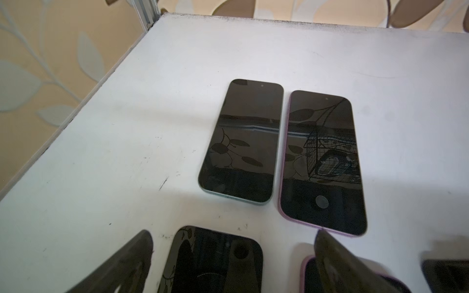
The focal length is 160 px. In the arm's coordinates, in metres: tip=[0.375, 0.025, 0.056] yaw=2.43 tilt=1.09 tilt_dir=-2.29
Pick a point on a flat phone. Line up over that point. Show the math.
Flat phone: pixel (210, 261)
Spot straight below the gripper: (233, 245)
Gap right in the picture ≈ -0.017 m
Gap up in the picture ≈ -0.009 m
Picture right, in the arm's axes = (cos(yaw), sin(yaw)) = (cos(2.43), sin(2.43)) = (-0.757, 0.653)
Picture up, in the arm's axes = (-sin(yaw), cos(yaw)) = (-0.653, -0.757)
Move = gap right × picture right + gap up × picture up = -0.017 × (-0.757, 0.653) + (-0.009) × (-0.653, -0.757) = (0.019, -0.004) m
Goal = tip + move = (0.375, 0.025) + (0.019, -0.004) = (0.394, 0.021) m
Distance to move = √(0.019² + (-0.004)²) = 0.019 m
Lined up before the move (within 0.02 m)? 0.019 < 0.02, so yes
